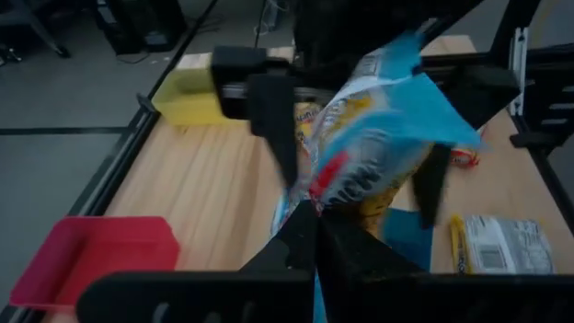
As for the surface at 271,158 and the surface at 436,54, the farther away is the surface at 436,54.
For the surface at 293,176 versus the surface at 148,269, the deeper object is the surface at 148,269.
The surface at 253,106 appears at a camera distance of nineteen centimetres.
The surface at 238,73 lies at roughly eighteen centimetres from the camera.
